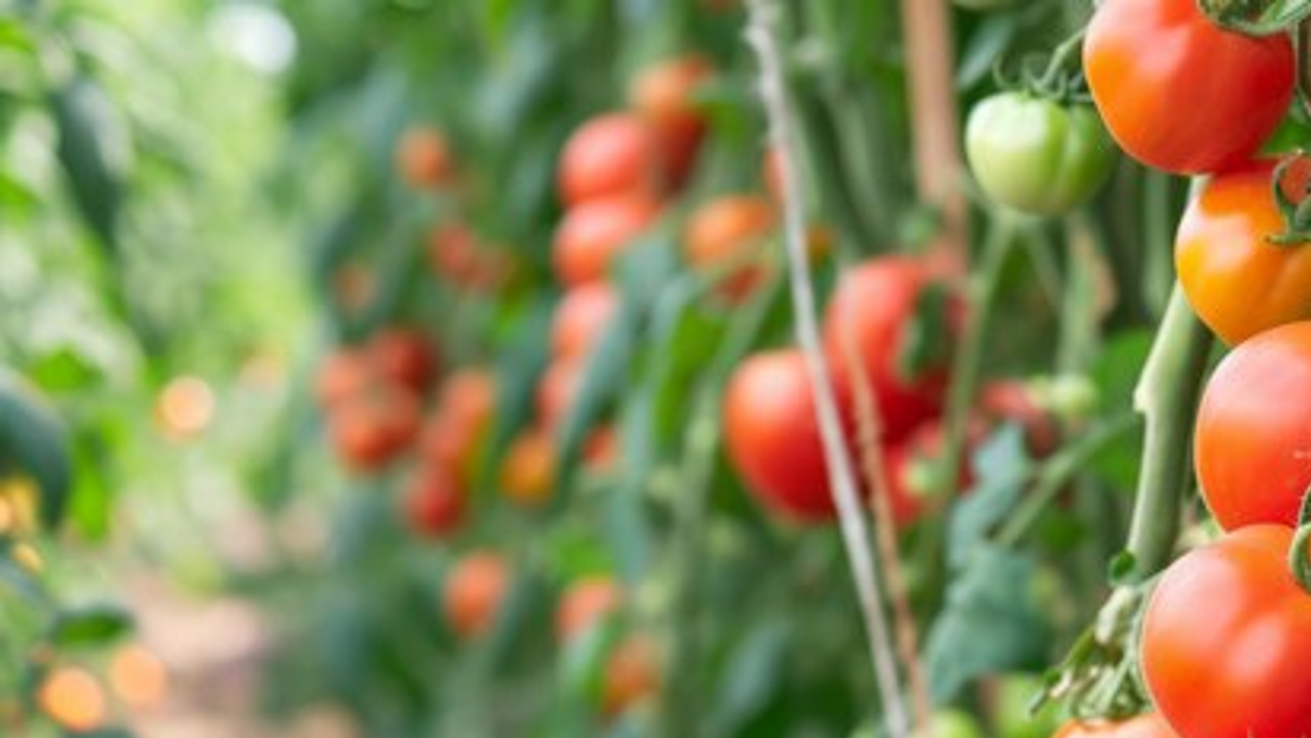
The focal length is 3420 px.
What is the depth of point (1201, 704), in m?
0.855
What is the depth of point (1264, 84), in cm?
90.6
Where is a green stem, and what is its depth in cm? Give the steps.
Location: (1166, 434)
Endpoints: (1147, 577), (1182, 291)
Apparent span = sqrt((1182 - 1147)^2 + (577 - 291)^2) = 288 px
Physical span: about 8.3 cm
Depth = focal length * physical span / apparent span = 3420 * 8.3 / 288 = 98.6 cm
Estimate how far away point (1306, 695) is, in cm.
83.4
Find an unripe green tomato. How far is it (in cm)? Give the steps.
Location: (1038, 154)
Endpoints: (968, 135), (1112, 170)
Apparent span = sqrt((1112 - 968)^2 + (170 - 135)^2) = 148 px
Physical span: about 4.6 cm
Depth = focal length * physical span / apparent span = 3420 * 4.6 / 148 = 106.3 cm
